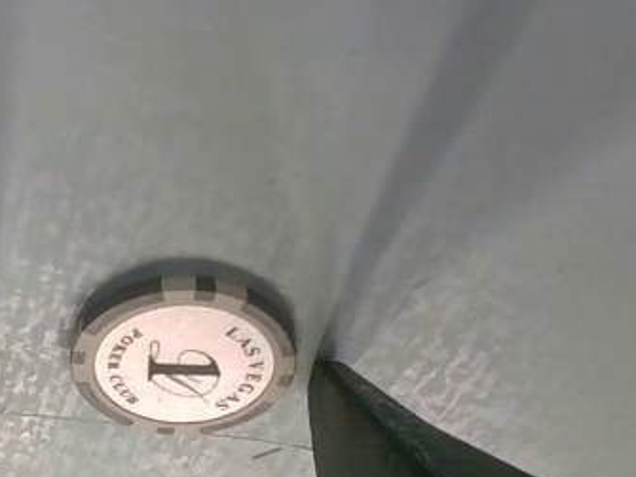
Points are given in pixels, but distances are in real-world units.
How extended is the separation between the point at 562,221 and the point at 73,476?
4.23 inches

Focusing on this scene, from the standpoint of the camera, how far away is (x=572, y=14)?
0.365 ft

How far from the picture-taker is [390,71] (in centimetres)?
11.3

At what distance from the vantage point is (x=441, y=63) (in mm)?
113

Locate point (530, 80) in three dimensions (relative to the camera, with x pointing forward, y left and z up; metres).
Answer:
(0.117, -0.027, 0.021)

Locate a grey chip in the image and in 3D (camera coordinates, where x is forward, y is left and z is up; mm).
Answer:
[185, 354], at (141, 23, -20)

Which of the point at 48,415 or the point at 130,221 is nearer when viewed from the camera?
the point at 130,221

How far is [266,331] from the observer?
139mm

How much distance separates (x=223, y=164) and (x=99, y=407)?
0.058m

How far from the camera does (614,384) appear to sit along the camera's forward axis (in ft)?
0.542

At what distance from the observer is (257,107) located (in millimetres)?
113

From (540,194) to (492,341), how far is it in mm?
33

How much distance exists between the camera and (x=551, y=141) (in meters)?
0.124

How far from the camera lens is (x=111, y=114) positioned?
0.361 feet

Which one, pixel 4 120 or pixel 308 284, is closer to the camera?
pixel 4 120

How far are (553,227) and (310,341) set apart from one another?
0.043 m

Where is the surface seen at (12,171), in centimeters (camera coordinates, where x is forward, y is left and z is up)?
(11.3, 4.4, 1.0)
